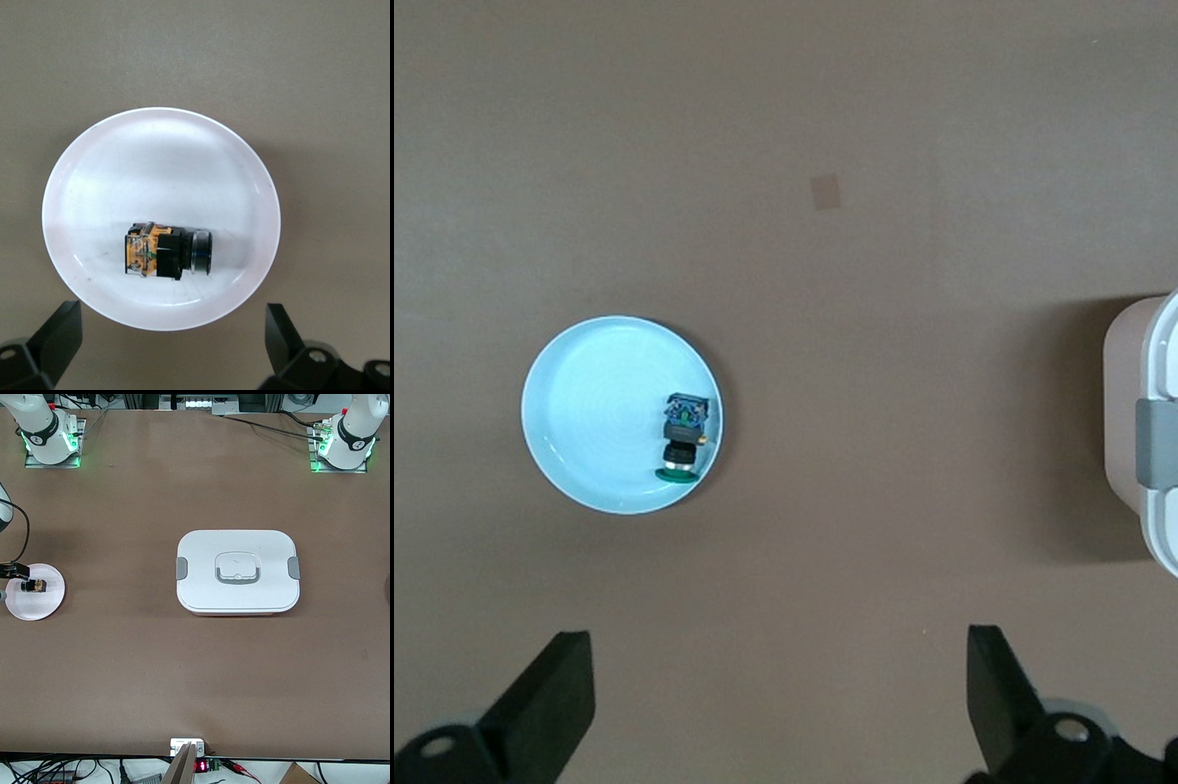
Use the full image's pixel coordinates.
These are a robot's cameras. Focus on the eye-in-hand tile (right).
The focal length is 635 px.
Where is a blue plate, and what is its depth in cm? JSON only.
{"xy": [581, 415], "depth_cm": 59.4}
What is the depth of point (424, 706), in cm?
64.8
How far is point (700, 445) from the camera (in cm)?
58.5
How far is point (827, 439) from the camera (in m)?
0.601
